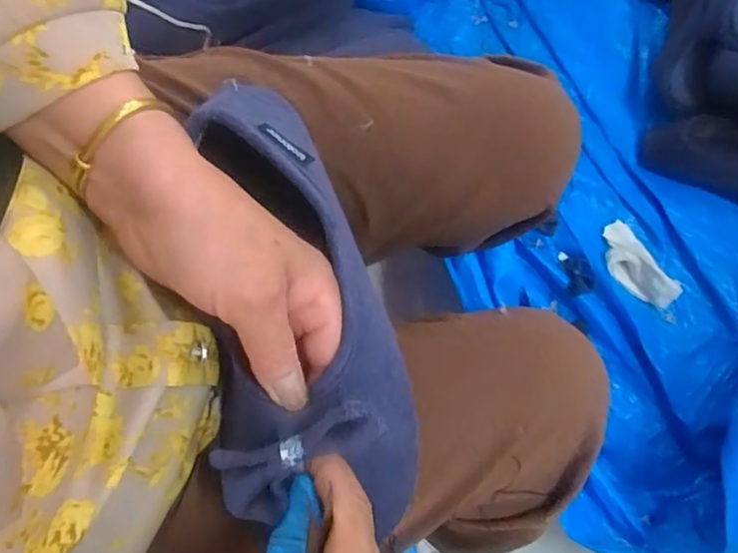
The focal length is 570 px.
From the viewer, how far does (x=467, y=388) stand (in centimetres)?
31.6

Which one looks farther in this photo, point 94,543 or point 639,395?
point 639,395

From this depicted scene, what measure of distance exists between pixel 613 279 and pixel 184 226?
27.15 inches

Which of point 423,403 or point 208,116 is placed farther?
point 423,403

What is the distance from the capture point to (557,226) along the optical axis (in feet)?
2.592

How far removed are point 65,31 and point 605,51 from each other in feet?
2.723

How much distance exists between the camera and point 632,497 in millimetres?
664

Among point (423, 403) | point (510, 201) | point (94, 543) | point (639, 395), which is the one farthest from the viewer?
point (639, 395)

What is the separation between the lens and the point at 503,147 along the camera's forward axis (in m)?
0.329

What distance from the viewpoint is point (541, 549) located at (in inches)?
29.18

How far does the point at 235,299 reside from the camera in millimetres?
233

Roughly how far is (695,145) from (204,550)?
807 millimetres

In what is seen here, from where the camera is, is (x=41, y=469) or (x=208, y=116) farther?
(x=208, y=116)

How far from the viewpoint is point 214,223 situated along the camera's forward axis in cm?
23.3

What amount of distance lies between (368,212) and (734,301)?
0.643m

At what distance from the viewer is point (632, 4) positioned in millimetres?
874

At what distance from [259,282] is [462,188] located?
158mm

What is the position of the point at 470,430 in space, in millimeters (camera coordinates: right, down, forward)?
(55, 83, 306)

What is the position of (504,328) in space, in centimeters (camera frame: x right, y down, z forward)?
(8.1, 3.1, 34.0)

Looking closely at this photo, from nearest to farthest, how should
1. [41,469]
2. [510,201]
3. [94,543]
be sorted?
[41,469] → [94,543] → [510,201]

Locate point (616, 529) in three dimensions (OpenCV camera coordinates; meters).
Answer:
(0.261, 0.266, 0.593)

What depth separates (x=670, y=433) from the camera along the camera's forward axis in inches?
29.62
